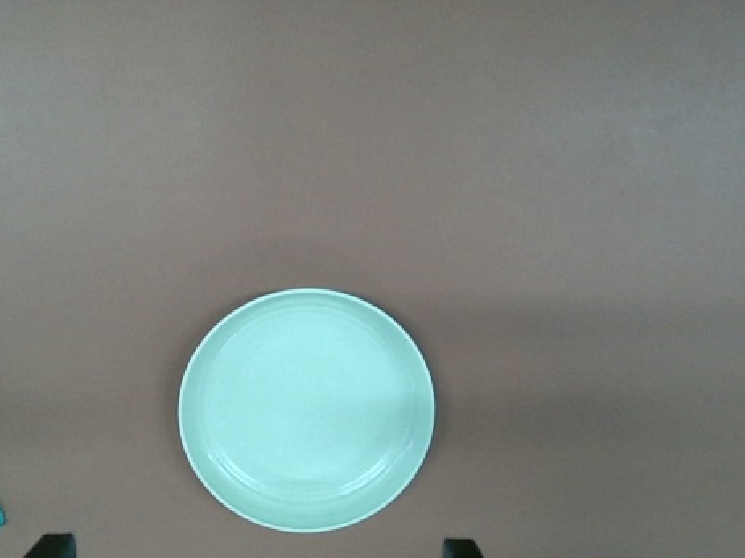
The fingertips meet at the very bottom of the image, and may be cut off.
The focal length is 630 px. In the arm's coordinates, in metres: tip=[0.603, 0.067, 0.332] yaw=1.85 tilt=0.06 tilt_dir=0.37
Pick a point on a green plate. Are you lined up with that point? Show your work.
Green plate: at (308, 402)
Where the gripper would land: (286, 330)
Offset right in the image ~ 0.017 m
Offset up in the image ~ -0.060 m
Image right, in the arm's axes = (cos(yaw), sin(yaw)) = (cos(1.85), sin(1.85)) = (-0.276, 0.961)
Image up, in the arm's axes = (-sin(yaw), cos(yaw)) = (-0.961, -0.276)
Move = offset right * image right + offset up * image up = 0.017 * (-0.276, 0.961) + (-0.060) * (-0.961, -0.276) = (0.053, 0.033) m
New position = tip + move = (0.603, 0.067) + (0.053, 0.033) = (0.656, 0.100) m
Distance to move = sqrt(0.053**2 + 0.033**2) = 0.062 m
Lined up (within 0.02 m)? 0.062 >= 0.02, so no
